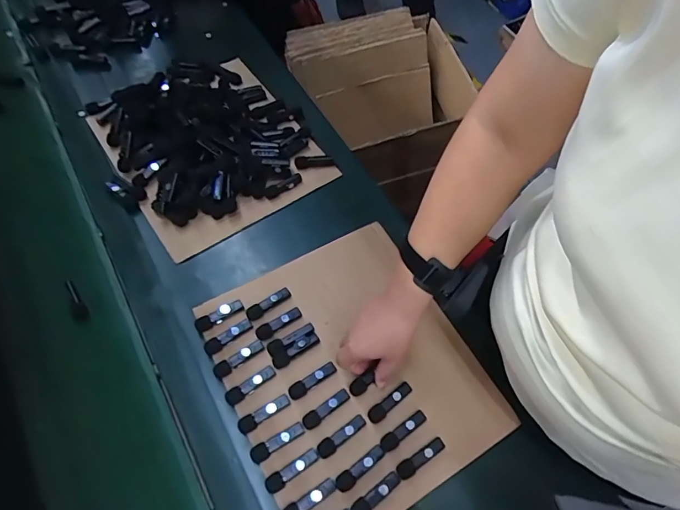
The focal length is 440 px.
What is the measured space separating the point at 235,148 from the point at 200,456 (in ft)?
1.488

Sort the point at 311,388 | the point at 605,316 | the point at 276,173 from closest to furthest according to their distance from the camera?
1. the point at 605,316
2. the point at 311,388
3. the point at 276,173

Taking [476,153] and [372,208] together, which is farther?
[372,208]

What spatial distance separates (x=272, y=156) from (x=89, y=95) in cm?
41.8

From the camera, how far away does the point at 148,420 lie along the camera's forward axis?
53.6cm

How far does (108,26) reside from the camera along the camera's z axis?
35.93 inches

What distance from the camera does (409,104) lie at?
1.047 m

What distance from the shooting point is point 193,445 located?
1.797 feet

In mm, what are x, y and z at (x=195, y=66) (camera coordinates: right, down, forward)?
(-260, -341, 826)

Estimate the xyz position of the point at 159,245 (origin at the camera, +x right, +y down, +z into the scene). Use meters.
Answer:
(-0.268, -0.014, 0.687)

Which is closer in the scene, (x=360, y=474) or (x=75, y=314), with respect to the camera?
(x=360, y=474)

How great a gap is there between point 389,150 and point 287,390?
54.8cm

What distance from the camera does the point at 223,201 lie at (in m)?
0.688

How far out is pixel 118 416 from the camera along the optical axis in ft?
1.729

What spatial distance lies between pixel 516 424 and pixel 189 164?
0.583 m

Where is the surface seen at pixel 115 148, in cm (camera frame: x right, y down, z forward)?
(-36.4, -17.5, 75.6)

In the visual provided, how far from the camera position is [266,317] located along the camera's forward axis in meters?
0.609

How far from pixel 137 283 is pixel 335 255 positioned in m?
0.280

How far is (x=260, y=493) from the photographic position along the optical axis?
510 millimetres

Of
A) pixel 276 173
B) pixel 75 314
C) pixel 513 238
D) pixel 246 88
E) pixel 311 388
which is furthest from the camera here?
pixel 246 88

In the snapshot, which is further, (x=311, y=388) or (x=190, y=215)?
(x=190, y=215)

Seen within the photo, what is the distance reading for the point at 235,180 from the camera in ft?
2.304

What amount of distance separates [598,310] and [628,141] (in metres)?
0.113
